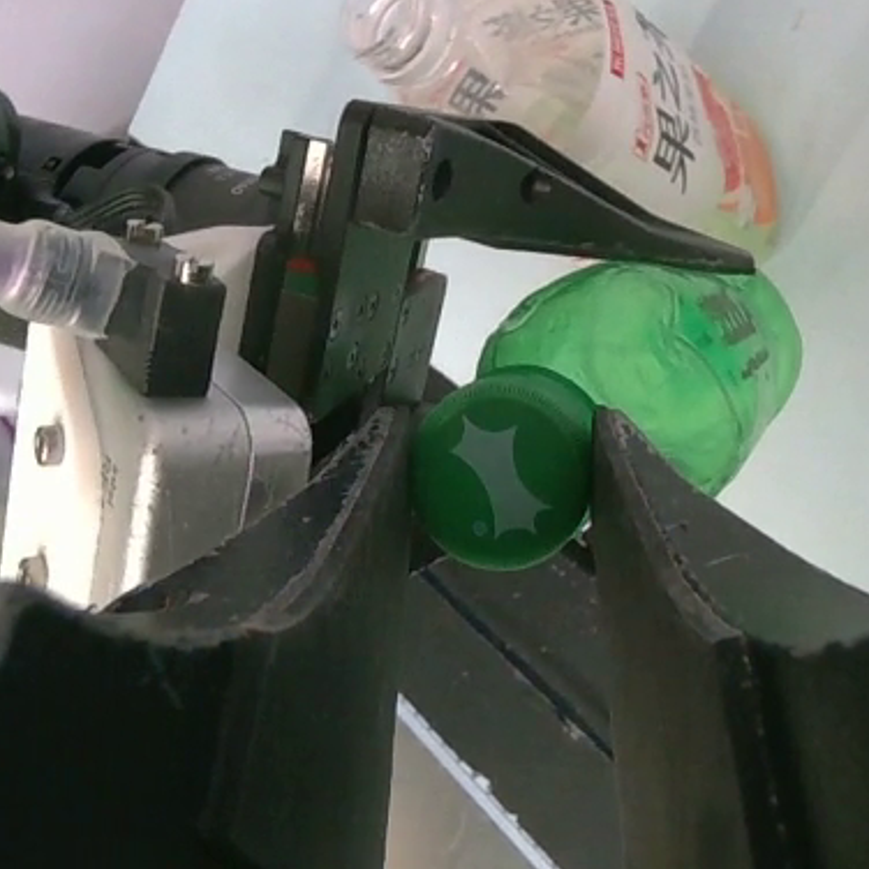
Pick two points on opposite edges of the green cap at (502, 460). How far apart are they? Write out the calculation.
Actual size ≈ 3.1 cm
Endpoints: (502, 370), (502, 569)
Apparent size = 569 - 370 = 199 px
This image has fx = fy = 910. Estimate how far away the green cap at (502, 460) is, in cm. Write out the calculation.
Distance from the camera = focal length * actual size / apparent size = 910 * 3.1 / 199 = 14.2 cm
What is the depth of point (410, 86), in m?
0.253
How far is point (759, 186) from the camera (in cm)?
36.7
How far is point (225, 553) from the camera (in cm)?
8.9
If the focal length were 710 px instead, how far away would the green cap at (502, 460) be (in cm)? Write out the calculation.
Distance from the camera = focal length * actual size / apparent size = 710 * 3.1 / 199 = 11.1 cm
